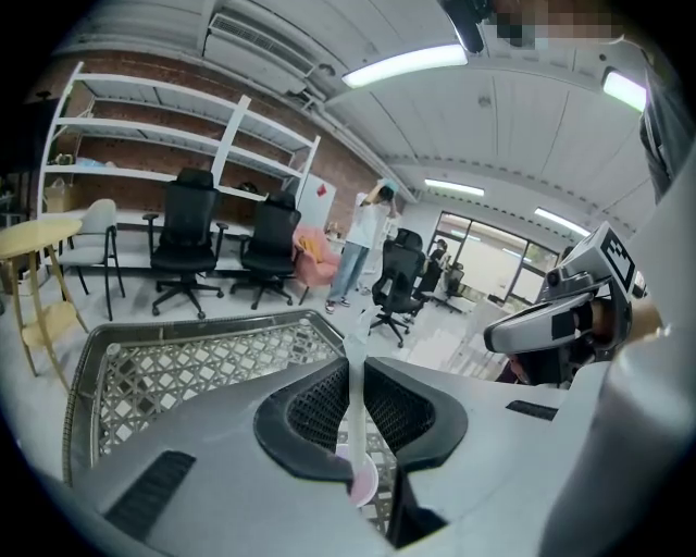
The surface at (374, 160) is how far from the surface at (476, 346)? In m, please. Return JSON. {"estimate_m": 3.54}
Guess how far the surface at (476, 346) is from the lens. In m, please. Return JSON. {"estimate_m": 2.00}
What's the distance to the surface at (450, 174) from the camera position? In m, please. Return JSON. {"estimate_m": 2.58}
